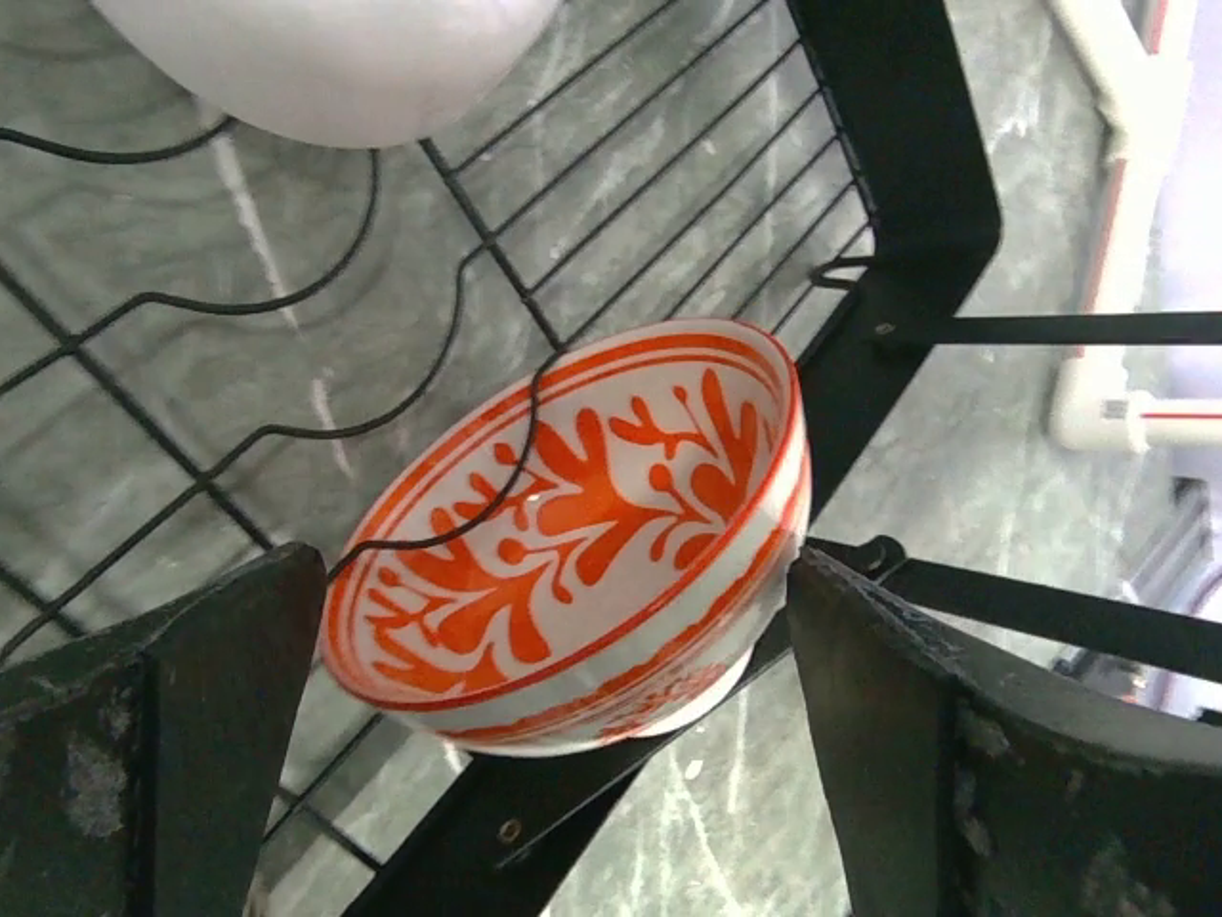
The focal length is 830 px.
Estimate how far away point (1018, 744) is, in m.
0.070
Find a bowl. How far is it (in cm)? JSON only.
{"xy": [550, 635], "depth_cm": 16.7}
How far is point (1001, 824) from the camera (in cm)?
7.2
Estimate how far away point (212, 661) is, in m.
0.105
